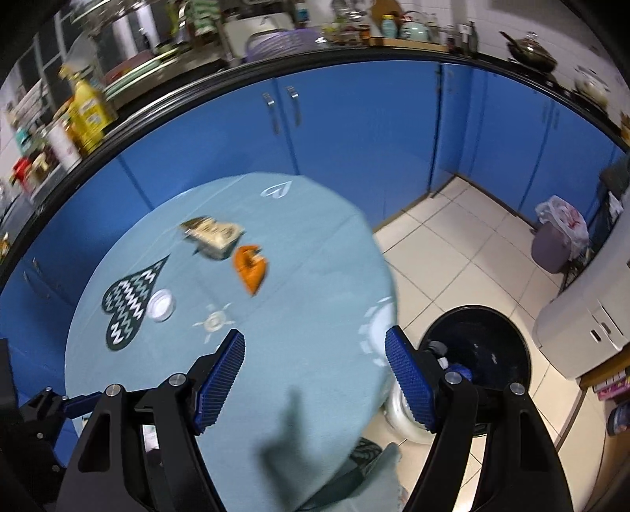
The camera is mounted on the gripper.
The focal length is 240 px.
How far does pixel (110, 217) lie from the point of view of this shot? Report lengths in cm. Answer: 38.7cm
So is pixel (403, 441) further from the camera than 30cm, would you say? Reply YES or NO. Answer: YES
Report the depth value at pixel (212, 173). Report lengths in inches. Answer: 19.6in
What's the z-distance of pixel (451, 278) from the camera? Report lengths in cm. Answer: 88.9cm
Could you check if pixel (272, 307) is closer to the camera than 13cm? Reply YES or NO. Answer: NO
